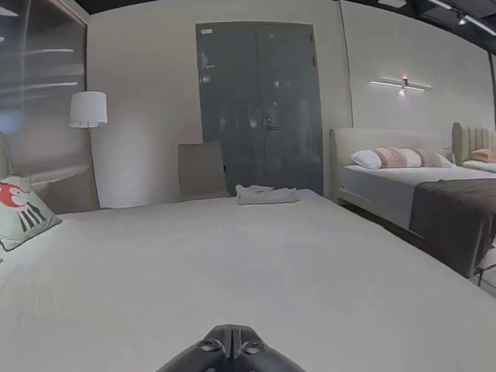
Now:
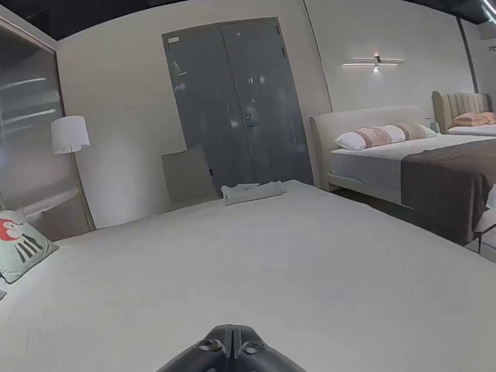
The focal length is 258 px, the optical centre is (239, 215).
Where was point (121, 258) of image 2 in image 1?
[126, 242]
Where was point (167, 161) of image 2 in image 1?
[182, 151]
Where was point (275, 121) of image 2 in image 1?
[295, 128]
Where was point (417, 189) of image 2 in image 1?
[426, 217]
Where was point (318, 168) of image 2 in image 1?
[330, 181]
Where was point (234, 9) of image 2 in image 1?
[271, 10]
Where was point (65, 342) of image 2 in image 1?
[59, 322]
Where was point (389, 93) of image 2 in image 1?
[411, 118]
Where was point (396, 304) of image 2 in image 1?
[404, 330]
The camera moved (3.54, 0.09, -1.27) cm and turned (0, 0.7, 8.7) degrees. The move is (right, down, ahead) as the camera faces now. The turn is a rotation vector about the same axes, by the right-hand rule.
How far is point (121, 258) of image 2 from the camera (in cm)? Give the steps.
Same point in image 1: (126, 242)
Lens distortion: too large to triangulate
Depth by eye ≈ 86.7 cm
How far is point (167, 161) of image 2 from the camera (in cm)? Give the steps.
Same point in image 1: (182, 151)
Lens distortion: small
Without the rotation = (182, 151) rotated by (0, -0.7, -8.7) degrees = (170, 160)
Shift in x = 170 - 167 = 3 px, too small to triangulate
Depth by eye ≈ 208.1 cm
